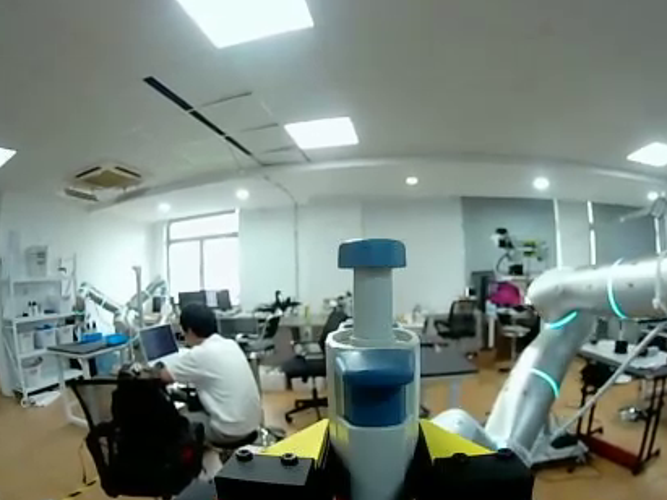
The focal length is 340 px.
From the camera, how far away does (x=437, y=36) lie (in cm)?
170.1

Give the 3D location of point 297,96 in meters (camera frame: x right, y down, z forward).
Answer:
(-0.296, -1.191, 2.479)

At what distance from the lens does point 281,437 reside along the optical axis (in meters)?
2.46

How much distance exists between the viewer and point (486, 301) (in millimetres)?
4730

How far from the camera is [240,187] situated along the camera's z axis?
14.807 feet

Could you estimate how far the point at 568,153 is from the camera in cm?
314.9

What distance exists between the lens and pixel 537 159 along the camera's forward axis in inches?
135.92

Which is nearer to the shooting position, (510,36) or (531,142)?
(510,36)

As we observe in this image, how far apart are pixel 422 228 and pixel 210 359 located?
4.20 metres

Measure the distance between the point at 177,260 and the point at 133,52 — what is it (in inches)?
185.28

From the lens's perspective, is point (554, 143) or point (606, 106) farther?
point (554, 143)

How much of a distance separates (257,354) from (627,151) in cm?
427.0

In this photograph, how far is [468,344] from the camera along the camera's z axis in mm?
4476

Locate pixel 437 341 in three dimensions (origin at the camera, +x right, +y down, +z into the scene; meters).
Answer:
(0.797, 0.701, 2.502)

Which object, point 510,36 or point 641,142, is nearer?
point 510,36

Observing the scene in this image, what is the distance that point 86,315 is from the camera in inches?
93.99

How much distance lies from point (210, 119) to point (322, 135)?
1.06 m

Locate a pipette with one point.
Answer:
(372,359)
